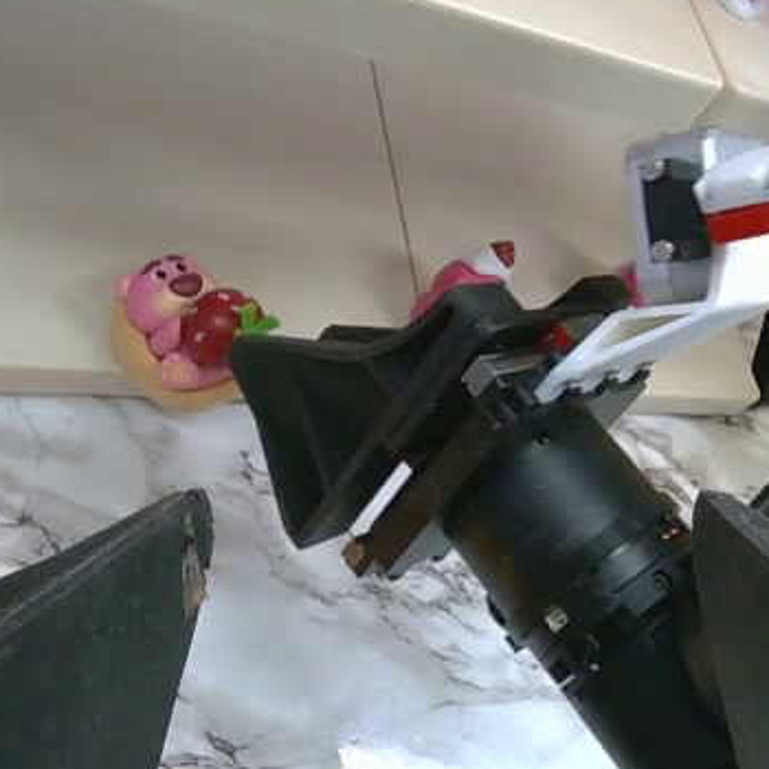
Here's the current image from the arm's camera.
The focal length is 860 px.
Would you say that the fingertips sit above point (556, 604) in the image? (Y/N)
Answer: Y
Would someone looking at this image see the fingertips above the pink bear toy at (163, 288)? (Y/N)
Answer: N
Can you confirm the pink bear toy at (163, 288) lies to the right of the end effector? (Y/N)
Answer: N
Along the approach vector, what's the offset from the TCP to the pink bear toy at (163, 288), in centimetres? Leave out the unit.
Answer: 16.6
